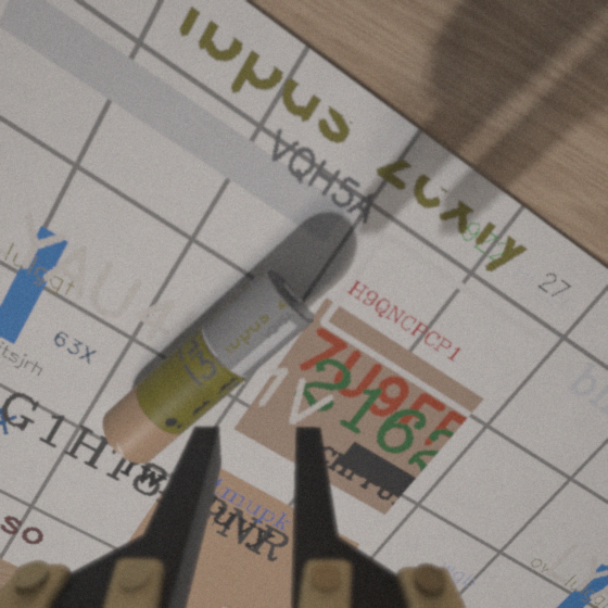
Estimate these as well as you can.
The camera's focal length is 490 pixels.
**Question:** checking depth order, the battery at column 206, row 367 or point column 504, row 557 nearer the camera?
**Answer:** the battery at column 206, row 367

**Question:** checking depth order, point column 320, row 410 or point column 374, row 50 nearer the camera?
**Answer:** point column 374, row 50

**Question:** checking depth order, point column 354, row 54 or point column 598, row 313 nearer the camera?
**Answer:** point column 354, row 54

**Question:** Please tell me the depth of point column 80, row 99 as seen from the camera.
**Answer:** roughly 13.7 cm

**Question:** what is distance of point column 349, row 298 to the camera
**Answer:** roughly 15.4 cm

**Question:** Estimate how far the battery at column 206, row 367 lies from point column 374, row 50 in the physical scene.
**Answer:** roughly 10.0 cm

